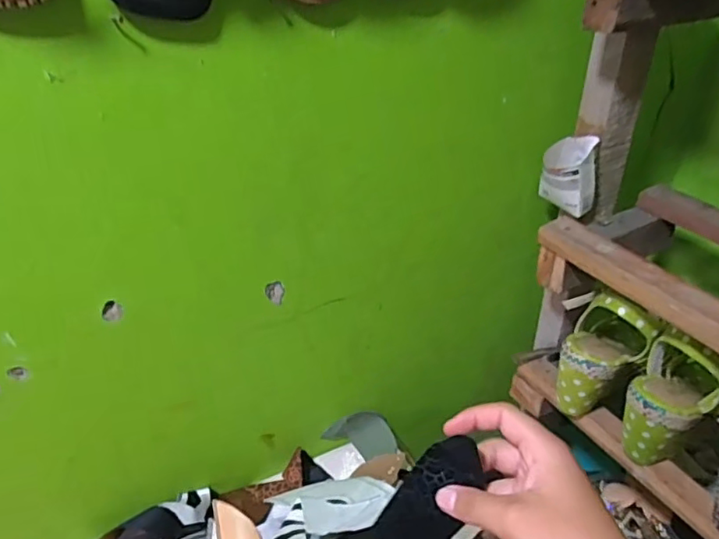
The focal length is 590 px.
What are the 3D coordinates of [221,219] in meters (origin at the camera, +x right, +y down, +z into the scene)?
(-0.123, -0.045, 0.525)

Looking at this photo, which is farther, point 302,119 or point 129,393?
point 129,393

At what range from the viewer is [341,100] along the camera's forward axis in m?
0.517

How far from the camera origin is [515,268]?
765 millimetres

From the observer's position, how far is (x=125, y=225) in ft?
1.572

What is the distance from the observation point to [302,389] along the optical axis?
677 millimetres

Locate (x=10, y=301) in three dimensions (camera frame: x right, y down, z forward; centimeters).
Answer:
(-27.1, 2.5, 45.8)

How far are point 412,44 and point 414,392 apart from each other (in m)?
0.447

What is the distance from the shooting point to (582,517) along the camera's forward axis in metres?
0.309

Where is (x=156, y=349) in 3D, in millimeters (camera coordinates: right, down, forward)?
(-193, 76, 559)

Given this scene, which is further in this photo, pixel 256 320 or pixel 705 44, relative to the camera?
pixel 705 44

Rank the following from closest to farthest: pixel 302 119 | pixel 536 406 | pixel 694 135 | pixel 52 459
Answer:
pixel 302 119 < pixel 52 459 < pixel 536 406 < pixel 694 135

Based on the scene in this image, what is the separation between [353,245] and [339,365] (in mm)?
161

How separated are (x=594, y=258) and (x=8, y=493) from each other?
24.15 inches

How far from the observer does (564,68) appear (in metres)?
0.625

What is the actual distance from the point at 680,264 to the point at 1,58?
0.875m

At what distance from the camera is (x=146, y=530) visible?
2.033 ft

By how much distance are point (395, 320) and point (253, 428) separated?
8.11 inches

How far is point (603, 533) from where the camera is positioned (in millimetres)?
306

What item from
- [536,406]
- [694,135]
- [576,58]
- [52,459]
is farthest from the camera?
[694,135]

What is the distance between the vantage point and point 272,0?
1.475 ft

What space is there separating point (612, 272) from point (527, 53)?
0.783ft

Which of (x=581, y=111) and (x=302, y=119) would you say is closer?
(x=302, y=119)
